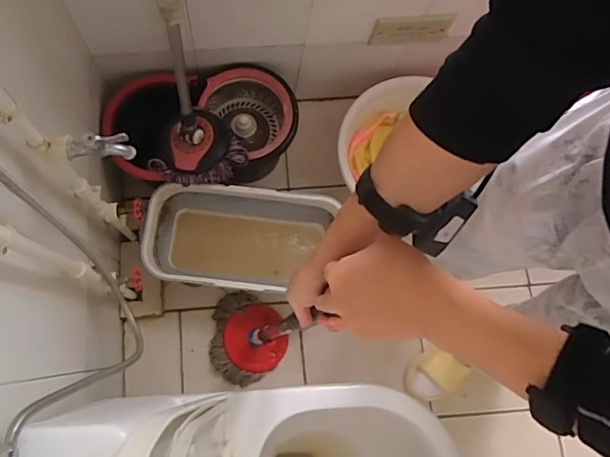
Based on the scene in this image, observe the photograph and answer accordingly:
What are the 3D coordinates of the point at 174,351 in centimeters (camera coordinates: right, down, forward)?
(-30.3, 28.5, 112.8)

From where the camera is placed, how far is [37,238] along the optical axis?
67.7cm

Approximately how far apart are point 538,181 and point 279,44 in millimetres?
674

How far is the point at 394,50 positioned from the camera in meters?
1.118

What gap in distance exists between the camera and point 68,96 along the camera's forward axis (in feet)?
3.380

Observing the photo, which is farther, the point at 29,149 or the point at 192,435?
the point at 29,149

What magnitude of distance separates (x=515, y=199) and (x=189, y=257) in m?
0.780

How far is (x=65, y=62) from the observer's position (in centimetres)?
97.6

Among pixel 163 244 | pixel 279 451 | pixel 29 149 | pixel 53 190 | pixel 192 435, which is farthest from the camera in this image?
pixel 163 244

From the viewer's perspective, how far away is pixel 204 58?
1.059 metres

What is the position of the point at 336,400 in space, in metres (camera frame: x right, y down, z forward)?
(0.050, 0.284, 0.828)

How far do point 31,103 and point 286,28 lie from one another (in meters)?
0.556

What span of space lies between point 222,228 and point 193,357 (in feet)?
1.029

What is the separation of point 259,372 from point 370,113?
66.8cm

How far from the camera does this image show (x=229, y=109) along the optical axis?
3.858 ft

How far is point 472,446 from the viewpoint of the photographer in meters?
1.257

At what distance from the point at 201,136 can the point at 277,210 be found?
10.85 inches

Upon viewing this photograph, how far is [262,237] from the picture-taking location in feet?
4.037

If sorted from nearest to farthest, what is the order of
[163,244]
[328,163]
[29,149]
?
[29,149] < [163,244] < [328,163]

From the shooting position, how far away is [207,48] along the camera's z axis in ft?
3.355

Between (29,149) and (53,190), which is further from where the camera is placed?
(53,190)

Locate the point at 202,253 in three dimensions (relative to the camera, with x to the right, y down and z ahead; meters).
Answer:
(-0.251, 0.061, 1.189)
